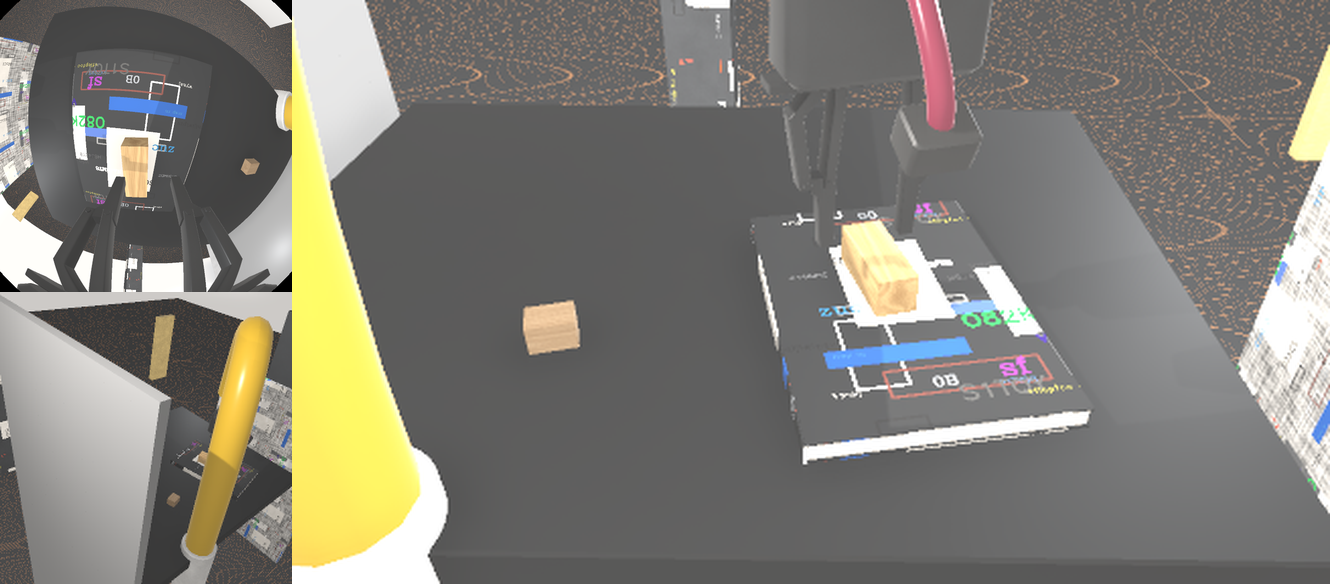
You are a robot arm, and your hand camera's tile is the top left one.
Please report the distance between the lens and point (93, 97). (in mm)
The distance from the camera to point (93, 97) is 126 millimeters.
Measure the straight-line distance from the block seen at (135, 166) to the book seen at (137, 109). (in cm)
The block seen at (135, 166) and the book seen at (137, 109) sit about 6.4 centimeters from each other.
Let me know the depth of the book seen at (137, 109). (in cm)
The book seen at (137, 109) appears at a camera distance of 13.3 centimeters.
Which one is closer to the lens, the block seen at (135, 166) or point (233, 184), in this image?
Of point (233, 184) and the block seen at (135, 166), the one nearer the lens is the block seen at (135, 166).
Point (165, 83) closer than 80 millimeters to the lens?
no
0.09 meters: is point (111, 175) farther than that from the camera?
yes
